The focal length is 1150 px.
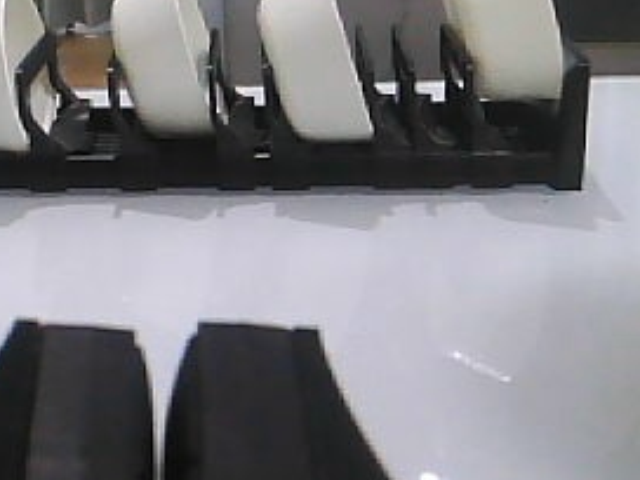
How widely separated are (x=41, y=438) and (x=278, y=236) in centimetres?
55.5

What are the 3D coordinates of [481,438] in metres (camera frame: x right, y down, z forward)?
(0.063, 0.078, 0.481)

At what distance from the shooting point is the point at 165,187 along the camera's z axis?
28.17 inches

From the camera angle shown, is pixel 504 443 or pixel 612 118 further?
pixel 612 118

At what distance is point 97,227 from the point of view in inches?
26.29

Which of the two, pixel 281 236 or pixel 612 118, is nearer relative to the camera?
pixel 281 236

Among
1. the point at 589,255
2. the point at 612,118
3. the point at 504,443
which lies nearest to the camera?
the point at 504,443

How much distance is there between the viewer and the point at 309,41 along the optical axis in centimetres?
68.2

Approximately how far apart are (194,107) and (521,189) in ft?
0.671

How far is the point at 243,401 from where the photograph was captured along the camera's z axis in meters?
0.111

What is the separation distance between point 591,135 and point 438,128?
11.5 cm

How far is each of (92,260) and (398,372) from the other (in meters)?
0.192

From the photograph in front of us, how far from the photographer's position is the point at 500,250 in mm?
645

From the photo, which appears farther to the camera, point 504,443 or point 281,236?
point 281,236

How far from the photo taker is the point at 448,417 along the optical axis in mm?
495

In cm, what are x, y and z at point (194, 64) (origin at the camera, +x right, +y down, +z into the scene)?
(-7.6, -10.7, 69.9)

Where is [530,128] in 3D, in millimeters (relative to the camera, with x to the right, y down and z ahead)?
(129, -70, 736)

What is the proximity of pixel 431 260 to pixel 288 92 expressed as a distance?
141mm

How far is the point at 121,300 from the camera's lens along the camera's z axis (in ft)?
1.915

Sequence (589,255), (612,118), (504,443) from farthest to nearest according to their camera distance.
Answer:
(612,118)
(589,255)
(504,443)

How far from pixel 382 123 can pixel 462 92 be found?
0.222ft

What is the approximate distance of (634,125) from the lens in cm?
83.6

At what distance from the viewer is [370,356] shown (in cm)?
53.8
